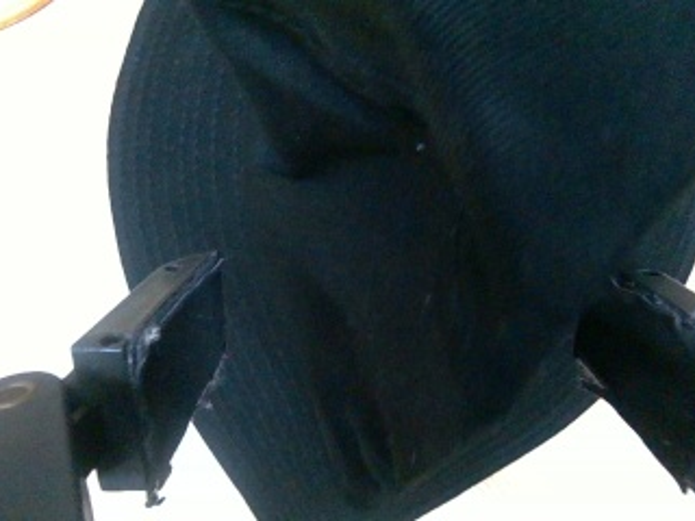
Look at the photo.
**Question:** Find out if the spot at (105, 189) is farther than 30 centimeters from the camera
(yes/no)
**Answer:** no

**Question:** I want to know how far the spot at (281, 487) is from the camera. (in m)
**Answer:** Looks like 0.172 meters.

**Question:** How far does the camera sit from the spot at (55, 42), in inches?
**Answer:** The depth is 7.4 inches.

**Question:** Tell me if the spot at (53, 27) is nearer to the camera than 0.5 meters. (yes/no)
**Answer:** yes

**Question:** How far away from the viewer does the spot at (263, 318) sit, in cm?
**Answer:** It's 17.4 centimeters away.

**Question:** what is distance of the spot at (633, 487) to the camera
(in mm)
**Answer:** About 192 millimeters from the camera.

